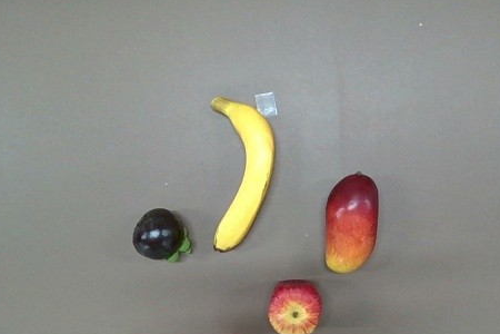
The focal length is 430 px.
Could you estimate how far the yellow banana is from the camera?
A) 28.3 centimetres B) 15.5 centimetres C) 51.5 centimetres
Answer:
C
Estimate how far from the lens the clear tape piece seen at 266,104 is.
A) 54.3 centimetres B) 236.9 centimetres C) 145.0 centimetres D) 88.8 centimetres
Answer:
A
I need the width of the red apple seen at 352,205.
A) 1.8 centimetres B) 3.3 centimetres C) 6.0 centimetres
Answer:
C
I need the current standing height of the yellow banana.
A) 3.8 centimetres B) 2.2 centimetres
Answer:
A
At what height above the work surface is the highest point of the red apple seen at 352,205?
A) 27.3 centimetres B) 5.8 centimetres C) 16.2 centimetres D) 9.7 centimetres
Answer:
B
